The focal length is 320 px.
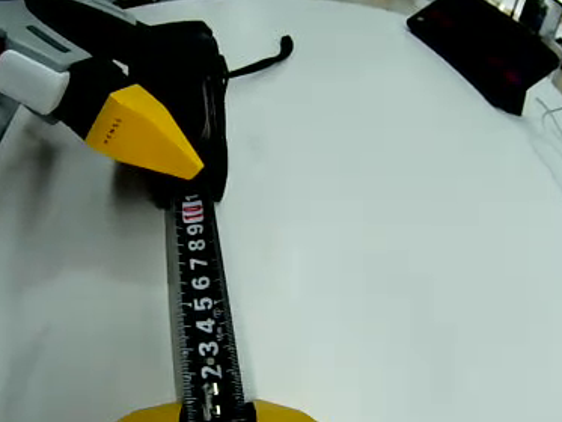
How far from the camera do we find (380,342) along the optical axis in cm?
13.9

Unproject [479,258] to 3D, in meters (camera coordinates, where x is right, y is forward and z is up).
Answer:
(0.130, 0.176, -0.026)

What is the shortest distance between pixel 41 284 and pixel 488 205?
0.966 feet

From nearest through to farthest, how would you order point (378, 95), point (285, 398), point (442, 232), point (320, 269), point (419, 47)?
point (285, 398)
point (320, 269)
point (442, 232)
point (378, 95)
point (419, 47)

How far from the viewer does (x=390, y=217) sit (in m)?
0.181

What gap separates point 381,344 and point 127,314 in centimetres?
12.1

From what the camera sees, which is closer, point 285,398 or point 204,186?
point 285,398

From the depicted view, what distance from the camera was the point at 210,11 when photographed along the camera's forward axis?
1.234 ft

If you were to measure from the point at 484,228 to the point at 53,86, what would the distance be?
0.841 ft

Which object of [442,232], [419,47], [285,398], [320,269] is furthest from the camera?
[419,47]

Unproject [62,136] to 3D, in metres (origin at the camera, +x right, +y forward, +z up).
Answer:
(-0.158, 0.192, 0.061)

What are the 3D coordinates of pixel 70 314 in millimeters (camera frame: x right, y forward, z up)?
(-100, 123, -49)

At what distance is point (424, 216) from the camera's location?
186mm

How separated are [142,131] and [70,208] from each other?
0.079 meters

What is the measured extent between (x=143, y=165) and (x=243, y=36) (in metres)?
0.251

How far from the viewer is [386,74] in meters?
0.284

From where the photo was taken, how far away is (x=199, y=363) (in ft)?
0.339

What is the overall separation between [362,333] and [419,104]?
0.214 meters

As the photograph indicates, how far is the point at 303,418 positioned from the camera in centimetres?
8.6

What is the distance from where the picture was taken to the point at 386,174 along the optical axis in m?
0.201

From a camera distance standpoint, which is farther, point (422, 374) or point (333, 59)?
point (333, 59)

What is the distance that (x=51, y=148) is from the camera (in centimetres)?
18.5
